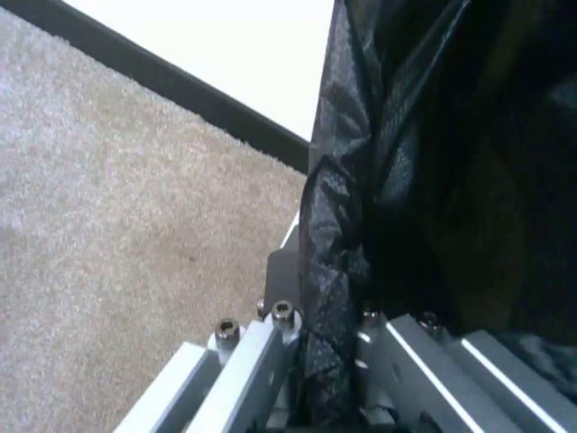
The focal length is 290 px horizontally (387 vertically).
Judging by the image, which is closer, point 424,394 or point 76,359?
point 424,394

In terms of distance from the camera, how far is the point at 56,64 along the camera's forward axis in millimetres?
442

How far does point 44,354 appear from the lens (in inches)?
11.85

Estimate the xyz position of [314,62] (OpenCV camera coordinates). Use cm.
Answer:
(4.1, -17.8, 44.2)

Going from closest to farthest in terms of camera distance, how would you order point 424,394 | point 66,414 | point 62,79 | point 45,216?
point 424,394
point 66,414
point 45,216
point 62,79

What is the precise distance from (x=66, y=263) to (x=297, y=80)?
36.5 cm

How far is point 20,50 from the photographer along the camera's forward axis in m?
0.426

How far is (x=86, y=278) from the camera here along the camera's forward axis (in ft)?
1.129

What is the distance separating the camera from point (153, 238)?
39.6 centimetres

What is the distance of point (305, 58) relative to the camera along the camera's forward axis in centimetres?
43.9

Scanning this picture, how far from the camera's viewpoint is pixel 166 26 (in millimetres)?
440

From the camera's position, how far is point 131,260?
37.3 centimetres

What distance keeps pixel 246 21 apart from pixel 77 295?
13.58 inches

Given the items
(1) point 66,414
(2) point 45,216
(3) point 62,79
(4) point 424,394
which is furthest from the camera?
(3) point 62,79

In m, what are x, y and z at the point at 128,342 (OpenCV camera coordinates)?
(-0.183, 0.106, 0.334)

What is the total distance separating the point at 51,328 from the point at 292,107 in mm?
393

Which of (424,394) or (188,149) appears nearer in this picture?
(424,394)

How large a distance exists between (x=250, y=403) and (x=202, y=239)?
1.203 feet

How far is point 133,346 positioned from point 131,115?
275 millimetres

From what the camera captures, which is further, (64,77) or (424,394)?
(64,77)

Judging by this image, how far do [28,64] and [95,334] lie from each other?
0.327 metres

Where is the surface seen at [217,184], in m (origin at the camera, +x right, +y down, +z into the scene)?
(-0.113, -0.041, 0.471)

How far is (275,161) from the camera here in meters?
0.540
